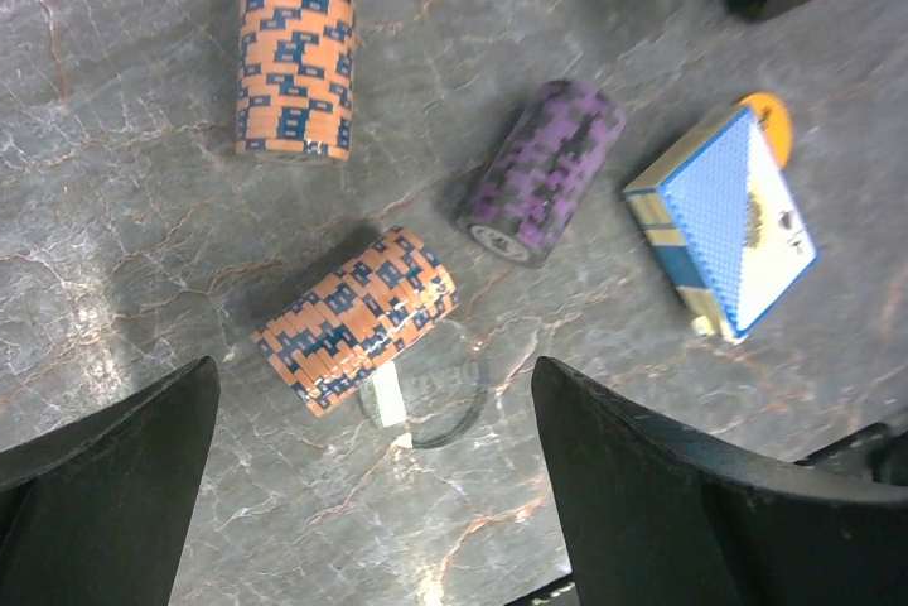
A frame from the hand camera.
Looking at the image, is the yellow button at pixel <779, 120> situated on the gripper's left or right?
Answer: right
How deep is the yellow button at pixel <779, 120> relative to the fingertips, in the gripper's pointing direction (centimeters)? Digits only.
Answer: 17.7
